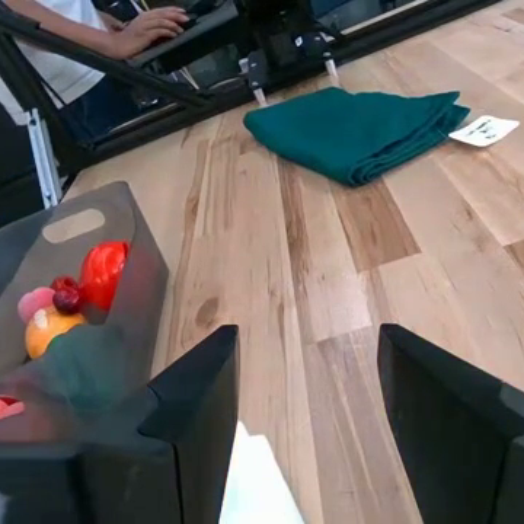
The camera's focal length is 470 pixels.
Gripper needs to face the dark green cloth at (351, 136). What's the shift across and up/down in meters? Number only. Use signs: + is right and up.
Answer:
(+0.066, +0.009)
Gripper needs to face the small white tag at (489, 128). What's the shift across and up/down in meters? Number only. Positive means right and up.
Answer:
(+0.170, +0.022)
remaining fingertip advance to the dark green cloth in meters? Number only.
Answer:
0.375
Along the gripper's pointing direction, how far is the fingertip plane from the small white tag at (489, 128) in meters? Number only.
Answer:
0.308
